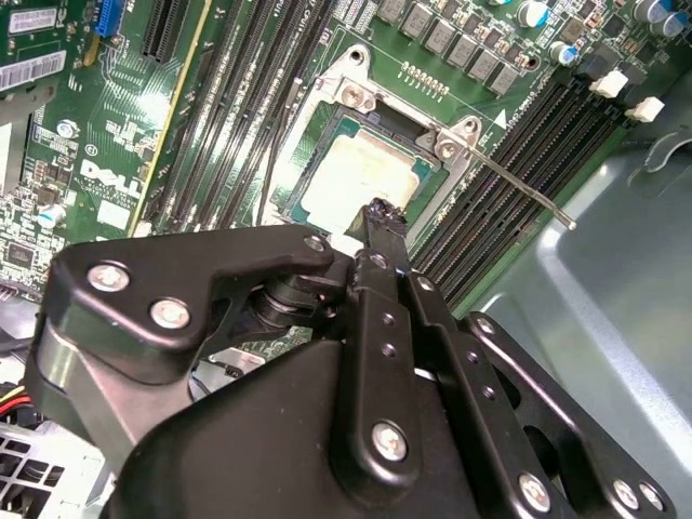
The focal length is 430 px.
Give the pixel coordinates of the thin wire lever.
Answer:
[506, 174]

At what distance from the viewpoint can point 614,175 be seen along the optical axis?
191 mm

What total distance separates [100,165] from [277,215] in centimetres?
8.1

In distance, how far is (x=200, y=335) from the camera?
70mm

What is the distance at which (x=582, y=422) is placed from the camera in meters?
0.097

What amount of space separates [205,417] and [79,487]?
0.234 metres

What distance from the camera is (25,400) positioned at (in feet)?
0.703

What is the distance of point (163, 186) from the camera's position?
0.184m

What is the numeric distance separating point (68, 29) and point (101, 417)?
12.8 centimetres

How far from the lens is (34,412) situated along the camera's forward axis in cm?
21.8

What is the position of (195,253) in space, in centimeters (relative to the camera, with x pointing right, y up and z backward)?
(-3.0, 0.1, -8.6)

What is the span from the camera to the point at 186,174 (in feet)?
0.614

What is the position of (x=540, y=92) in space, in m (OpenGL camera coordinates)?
(0.080, 0.068, -0.174)

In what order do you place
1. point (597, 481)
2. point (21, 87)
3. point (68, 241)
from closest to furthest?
point (597, 481) < point (21, 87) < point (68, 241)

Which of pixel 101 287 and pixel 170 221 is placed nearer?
pixel 101 287

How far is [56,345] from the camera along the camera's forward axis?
67 millimetres

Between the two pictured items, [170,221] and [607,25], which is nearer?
[607,25]

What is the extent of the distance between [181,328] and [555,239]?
18.9cm
